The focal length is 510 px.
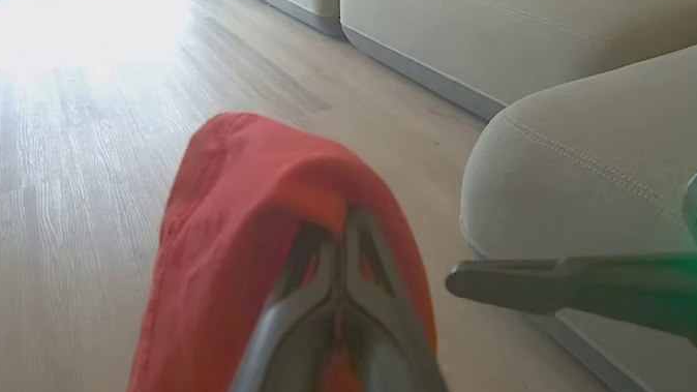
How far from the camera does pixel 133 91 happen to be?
1658mm

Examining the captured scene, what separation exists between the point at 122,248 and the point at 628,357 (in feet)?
2.948

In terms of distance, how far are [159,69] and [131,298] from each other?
3.736 ft

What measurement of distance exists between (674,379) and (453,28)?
101.7cm

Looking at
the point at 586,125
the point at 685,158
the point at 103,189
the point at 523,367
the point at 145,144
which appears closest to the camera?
the point at 685,158

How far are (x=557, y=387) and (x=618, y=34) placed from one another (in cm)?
70.6

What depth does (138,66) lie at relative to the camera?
1830mm

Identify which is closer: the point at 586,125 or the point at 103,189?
the point at 586,125

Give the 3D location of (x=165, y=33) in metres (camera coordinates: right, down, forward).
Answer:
(-0.800, -0.708, 2.150)

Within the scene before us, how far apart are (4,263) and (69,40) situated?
146.0cm

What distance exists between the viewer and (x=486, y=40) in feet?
4.083

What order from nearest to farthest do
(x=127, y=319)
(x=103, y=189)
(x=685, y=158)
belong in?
(x=685, y=158)
(x=127, y=319)
(x=103, y=189)

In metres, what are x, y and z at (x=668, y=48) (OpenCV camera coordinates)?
(0.689, -0.319, 1.051)

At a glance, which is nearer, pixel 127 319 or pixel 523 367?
pixel 523 367

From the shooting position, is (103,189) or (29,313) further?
(103,189)

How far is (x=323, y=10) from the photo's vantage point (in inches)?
76.16

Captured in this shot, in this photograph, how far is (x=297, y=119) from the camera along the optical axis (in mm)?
1442

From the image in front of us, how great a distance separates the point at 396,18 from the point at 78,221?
1.057 m

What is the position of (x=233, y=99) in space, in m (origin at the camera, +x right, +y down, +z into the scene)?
(-0.370, -0.306, 1.585)

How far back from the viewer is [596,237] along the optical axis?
2.018ft

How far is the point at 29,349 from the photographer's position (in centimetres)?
83.3

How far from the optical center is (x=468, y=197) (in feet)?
2.638

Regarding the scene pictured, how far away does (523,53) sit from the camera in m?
1.157
